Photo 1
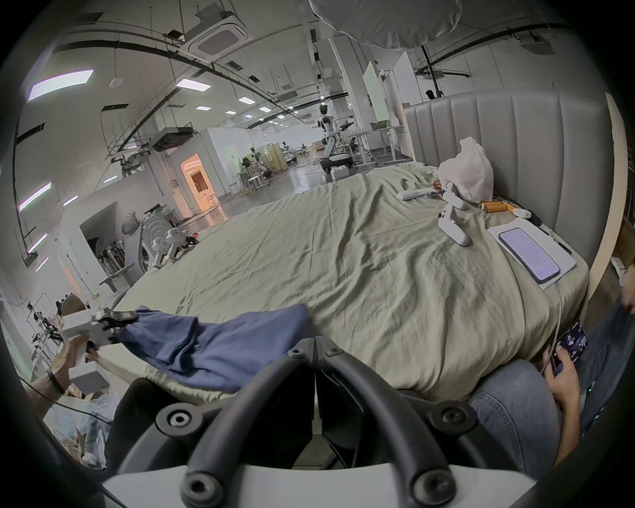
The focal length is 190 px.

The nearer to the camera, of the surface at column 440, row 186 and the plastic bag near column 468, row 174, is the plastic bag near column 468, row 174.
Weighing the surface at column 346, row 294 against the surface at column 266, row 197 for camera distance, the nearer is the surface at column 346, row 294.
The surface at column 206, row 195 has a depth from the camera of 642.1 cm.
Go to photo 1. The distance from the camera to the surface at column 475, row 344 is 18.1 cm.
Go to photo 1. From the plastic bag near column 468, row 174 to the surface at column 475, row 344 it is 47.3 cm.
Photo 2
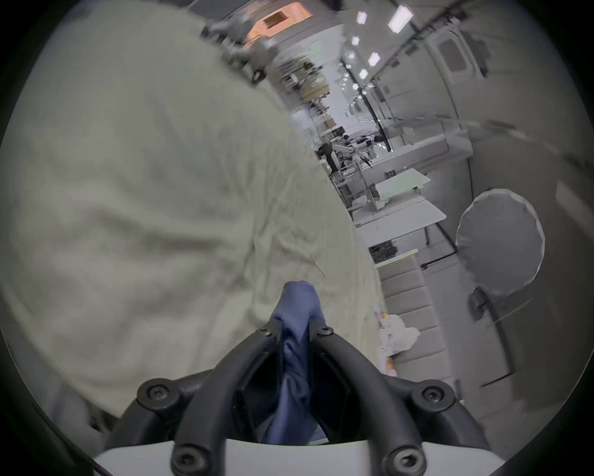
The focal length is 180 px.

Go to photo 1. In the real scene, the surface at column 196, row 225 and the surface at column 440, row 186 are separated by 587.1 cm, point to point.
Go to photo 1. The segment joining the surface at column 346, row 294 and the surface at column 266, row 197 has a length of 432.0 cm.
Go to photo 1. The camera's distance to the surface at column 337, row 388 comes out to 7.0 cm.
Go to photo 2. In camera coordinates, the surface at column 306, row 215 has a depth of 44.3 cm.
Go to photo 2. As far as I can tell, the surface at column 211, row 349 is 12.9 cm from the camera.
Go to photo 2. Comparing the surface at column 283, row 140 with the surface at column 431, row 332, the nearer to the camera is the surface at column 283, row 140.
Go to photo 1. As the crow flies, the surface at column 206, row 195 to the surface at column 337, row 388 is 798.1 cm.
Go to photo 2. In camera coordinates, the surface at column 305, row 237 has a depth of 38.9 cm.
